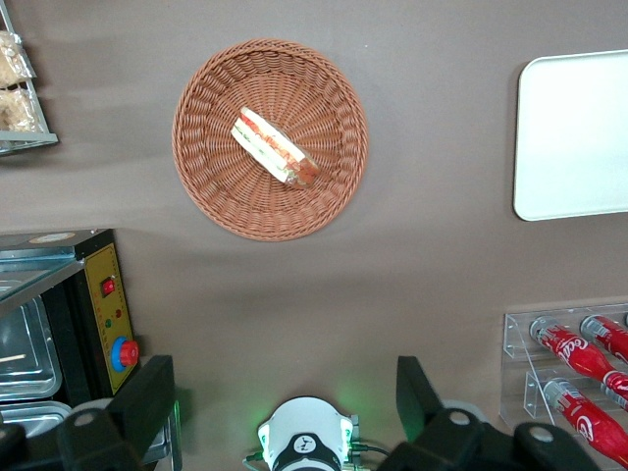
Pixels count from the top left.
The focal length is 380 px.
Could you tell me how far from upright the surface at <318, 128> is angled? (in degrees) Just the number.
89
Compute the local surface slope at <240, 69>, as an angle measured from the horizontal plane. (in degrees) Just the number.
56
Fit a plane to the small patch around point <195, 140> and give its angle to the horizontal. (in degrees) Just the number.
55
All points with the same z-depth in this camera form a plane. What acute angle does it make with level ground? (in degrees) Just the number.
14
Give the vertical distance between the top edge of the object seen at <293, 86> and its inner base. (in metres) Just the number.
0.044
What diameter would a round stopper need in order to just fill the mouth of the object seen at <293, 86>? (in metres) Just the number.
0.275
